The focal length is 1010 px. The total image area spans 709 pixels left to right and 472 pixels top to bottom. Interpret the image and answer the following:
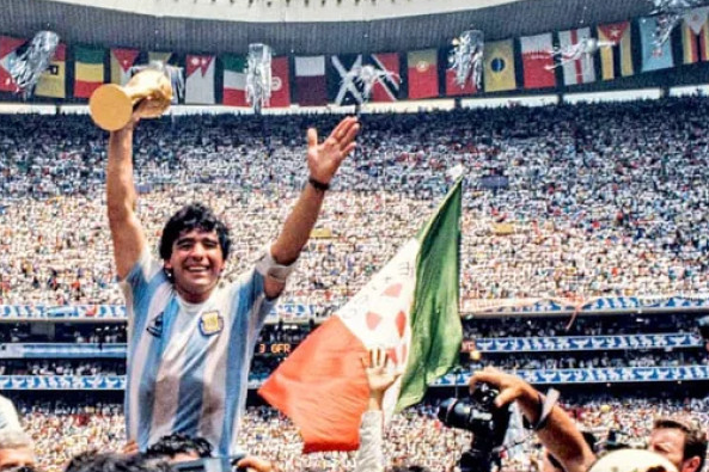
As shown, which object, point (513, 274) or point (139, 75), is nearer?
point (139, 75)

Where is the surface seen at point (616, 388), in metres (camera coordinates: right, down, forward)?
(8.06, 4.82, 32.92)

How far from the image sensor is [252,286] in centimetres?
397

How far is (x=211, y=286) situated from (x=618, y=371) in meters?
30.0

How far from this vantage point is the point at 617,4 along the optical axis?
35146 millimetres

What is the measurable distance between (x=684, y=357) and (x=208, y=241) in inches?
1233

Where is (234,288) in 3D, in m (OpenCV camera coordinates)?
(-0.48, 0.21, 4.02)

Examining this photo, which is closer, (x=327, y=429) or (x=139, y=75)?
(x=139, y=75)

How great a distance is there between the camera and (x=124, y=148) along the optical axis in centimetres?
388

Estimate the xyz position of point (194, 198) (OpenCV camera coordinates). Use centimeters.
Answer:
(-560, -130, 3519)

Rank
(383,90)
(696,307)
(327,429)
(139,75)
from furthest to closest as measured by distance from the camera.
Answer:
(383,90) → (696,307) → (327,429) → (139,75)

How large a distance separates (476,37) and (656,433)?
32329 mm

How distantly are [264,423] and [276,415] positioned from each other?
3.11 feet

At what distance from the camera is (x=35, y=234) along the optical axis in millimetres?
33618

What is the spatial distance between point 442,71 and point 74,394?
57.3 ft

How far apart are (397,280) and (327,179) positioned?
11.0ft

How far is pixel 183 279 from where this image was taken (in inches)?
152

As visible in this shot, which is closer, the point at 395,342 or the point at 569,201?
the point at 395,342

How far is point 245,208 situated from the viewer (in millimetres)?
35142

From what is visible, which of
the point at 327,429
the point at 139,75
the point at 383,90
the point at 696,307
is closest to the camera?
the point at 139,75

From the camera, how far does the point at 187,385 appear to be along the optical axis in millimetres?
3846

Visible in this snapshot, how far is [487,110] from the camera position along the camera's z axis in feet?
130

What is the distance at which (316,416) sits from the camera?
619cm
